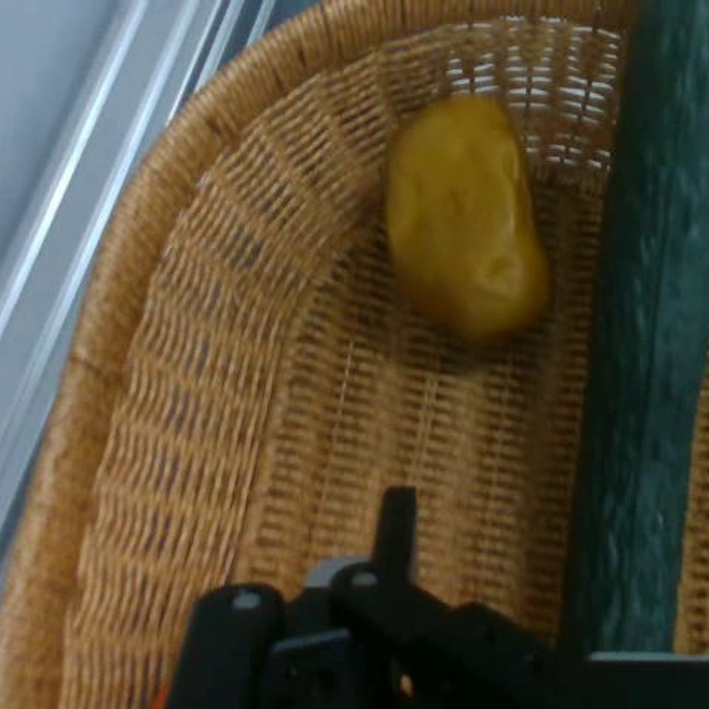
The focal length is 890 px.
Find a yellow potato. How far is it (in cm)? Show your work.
Location: (464, 222)
Edges: (435, 104), (486, 340)
Apparent size = sqrt((486 - 435)^2 + (340 - 104)^2) = 241 px
True size: about 8.9 cm
Depth = focal length * true size / apparent size = 890 * 8.9 / 241 = 32.9 cm
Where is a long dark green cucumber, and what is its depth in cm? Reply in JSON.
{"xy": [663, 327], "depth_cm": 26.8}
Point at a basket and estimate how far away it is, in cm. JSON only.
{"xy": [180, 338], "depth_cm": 32.1}
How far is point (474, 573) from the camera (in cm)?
31.8
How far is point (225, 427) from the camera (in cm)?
33.2
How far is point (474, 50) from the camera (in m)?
0.335
